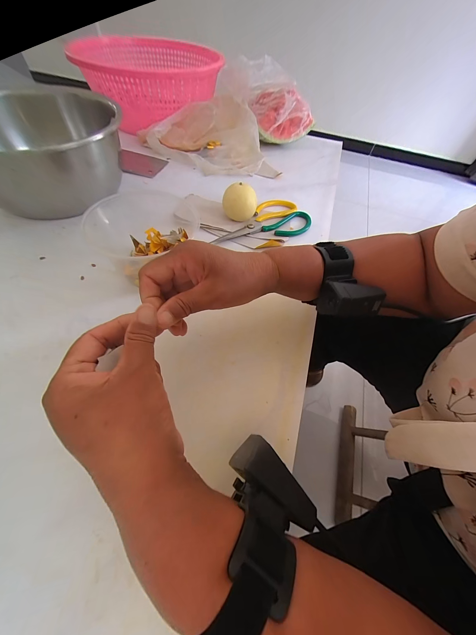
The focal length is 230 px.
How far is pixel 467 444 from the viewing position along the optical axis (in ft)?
0.558

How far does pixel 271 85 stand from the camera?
0.489m

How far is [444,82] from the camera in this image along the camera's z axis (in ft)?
3.348

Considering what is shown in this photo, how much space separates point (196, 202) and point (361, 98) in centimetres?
98.8

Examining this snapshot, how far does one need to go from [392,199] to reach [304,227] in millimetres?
1173

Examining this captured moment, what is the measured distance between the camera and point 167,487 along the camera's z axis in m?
0.122

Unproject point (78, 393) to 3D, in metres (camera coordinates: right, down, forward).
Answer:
(-0.098, 0.047, 0.139)

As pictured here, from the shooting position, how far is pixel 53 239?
36.9 cm

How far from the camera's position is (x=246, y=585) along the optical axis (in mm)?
113

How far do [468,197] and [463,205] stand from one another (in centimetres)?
4.9

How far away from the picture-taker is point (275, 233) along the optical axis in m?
0.412

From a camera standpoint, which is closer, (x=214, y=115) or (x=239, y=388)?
(x=239, y=388)

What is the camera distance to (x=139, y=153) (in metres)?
0.515

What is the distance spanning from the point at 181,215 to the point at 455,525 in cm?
52.5

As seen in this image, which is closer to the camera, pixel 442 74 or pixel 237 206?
pixel 237 206

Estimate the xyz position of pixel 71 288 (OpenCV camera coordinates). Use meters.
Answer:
(-0.238, -0.042, 0.324)

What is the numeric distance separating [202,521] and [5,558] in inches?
7.38

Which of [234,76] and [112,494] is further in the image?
[234,76]

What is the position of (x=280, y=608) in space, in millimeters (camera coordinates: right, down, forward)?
(21, 143, 111)

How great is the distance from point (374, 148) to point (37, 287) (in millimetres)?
1483

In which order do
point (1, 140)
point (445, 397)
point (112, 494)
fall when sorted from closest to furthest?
point (112, 494), point (445, 397), point (1, 140)

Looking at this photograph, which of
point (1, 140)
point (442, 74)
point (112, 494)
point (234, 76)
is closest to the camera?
point (112, 494)

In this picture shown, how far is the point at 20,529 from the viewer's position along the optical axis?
0.185 metres
